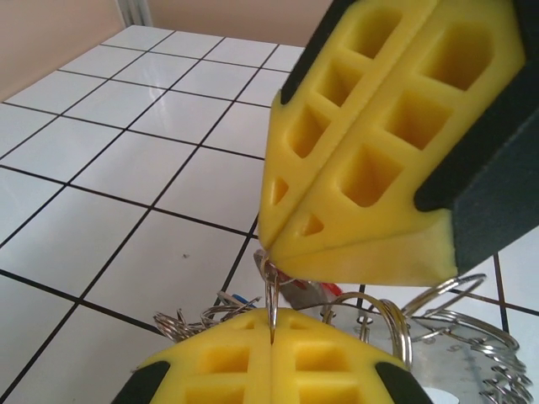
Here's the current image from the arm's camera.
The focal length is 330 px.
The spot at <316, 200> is 7 inches above the countertop.
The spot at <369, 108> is 8 inches above the countertop.
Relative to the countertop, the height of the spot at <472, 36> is 8 inches.
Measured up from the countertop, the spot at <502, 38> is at 8 inches.
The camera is 9 inches above the countertop.
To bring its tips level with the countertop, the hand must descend 6 inches.
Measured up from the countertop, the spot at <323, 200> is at 7 inches.
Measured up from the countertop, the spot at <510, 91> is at 8 inches.
